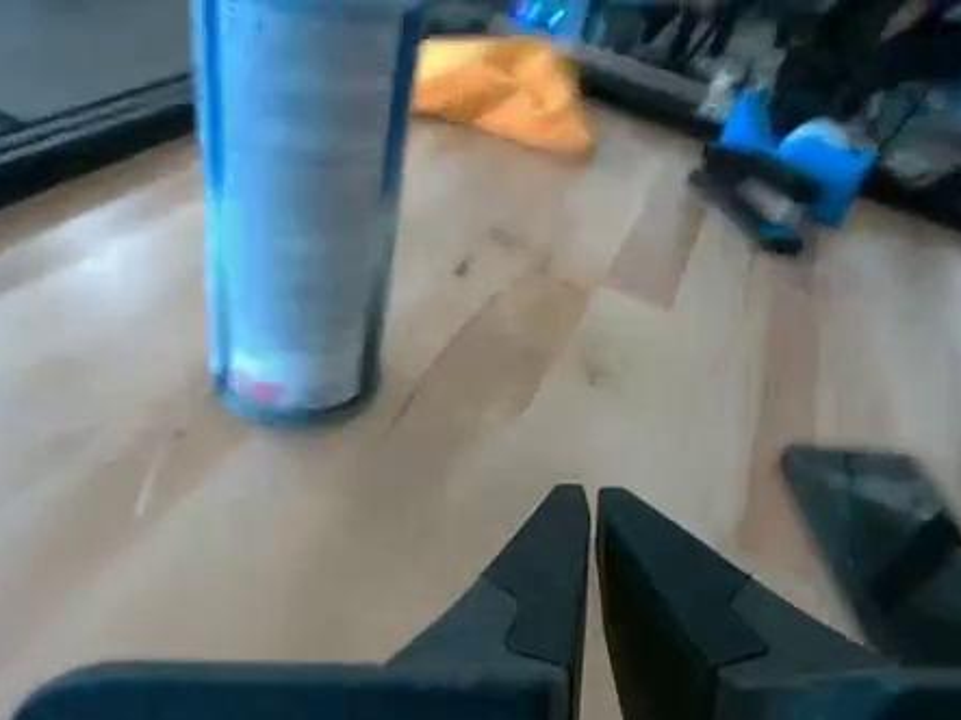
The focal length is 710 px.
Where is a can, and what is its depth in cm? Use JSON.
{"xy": [302, 61], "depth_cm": 19.1}
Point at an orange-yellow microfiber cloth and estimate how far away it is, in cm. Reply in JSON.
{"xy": [495, 83], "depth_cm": 55.8}
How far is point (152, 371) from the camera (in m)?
0.281
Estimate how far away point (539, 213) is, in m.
0.470
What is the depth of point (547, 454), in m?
0.297
